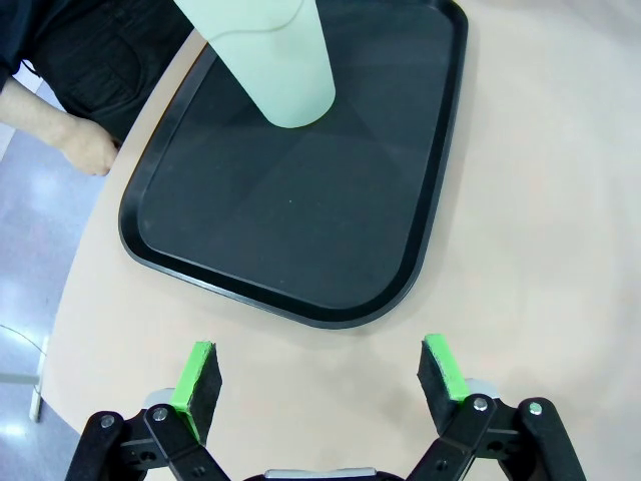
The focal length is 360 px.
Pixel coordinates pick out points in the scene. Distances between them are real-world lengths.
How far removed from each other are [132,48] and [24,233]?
1941 millimetres

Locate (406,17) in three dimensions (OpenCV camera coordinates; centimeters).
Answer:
(8.5, -22.7, 30.4)

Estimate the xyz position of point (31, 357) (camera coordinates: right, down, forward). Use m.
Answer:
(-1.467, 0.563, 1.363)

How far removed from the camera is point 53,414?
1244 mm

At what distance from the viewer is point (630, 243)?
200 millimetres

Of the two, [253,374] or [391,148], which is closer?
[253,374]

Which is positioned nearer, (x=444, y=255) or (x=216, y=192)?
(x=444, y=255)

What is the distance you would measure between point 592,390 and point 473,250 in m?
0.133

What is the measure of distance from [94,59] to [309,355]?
0.446 m

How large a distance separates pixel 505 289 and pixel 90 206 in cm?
177.7

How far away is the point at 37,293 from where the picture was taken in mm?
1464

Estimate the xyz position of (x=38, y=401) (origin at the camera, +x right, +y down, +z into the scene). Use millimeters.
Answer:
(-1368, 752, 1261)

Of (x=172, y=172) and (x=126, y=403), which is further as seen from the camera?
(x=172, y=172)

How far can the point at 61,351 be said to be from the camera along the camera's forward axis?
0.951ft

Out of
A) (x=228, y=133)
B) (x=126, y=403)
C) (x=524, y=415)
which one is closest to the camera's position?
(x=524, y=415)

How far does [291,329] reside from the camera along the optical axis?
0.802ft

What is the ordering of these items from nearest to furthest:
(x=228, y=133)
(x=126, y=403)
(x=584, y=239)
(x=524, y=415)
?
(x=524, y=415) < (x=584, y=239) < (x=126, y=403) < (x=228, y=133)

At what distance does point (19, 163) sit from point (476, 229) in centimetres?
279.2

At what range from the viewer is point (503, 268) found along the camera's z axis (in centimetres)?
22.2

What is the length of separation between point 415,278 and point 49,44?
0.500 m

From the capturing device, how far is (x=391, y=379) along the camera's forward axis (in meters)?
0.219

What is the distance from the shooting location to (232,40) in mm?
191

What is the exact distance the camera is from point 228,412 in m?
0.236
